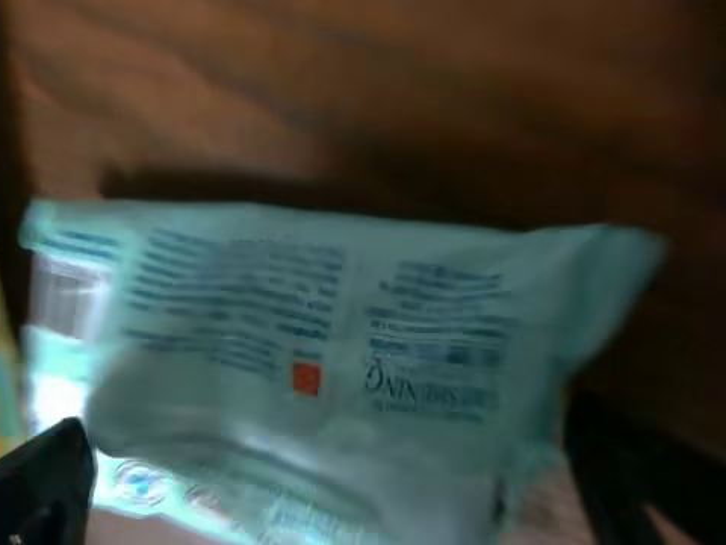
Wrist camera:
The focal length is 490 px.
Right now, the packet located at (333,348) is 2.3 cm from the gripper tips.
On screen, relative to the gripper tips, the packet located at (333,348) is higher.
